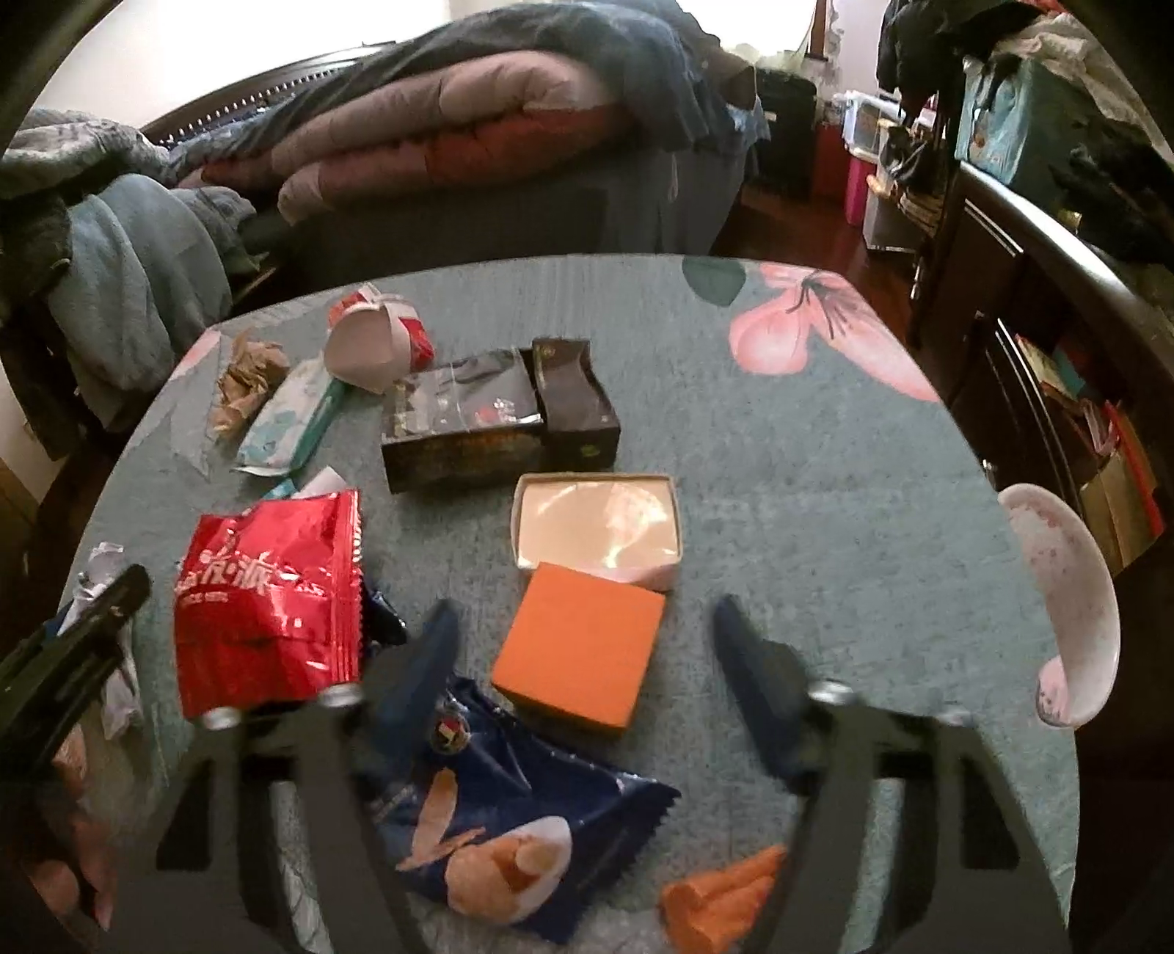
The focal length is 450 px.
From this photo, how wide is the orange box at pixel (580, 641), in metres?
0.033 m.
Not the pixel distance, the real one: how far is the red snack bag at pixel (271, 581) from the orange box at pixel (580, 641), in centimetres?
9.4 cm.
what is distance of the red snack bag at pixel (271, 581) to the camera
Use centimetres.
10.9 cm.
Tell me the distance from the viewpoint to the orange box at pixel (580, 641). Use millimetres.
102 mm.
